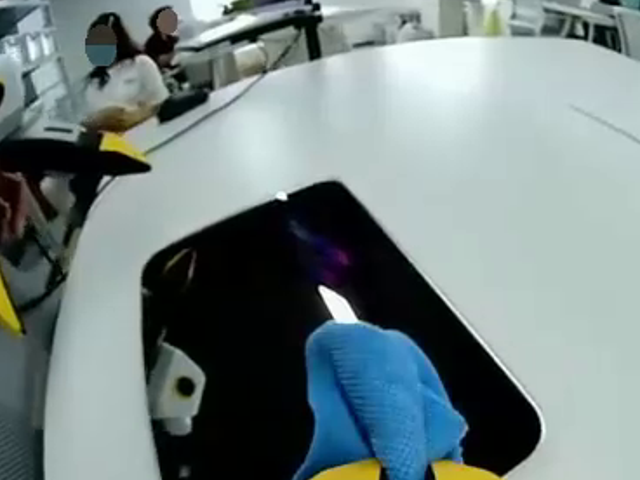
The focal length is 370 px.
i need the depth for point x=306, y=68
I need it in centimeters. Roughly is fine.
63 centimeters
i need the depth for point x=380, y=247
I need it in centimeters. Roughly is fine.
21 centimeters
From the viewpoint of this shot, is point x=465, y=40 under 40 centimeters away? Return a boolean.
False
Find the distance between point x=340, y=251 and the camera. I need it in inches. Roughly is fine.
9 inches
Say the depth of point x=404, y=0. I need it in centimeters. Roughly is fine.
408 centimeters
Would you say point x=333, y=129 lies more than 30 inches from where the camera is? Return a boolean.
False
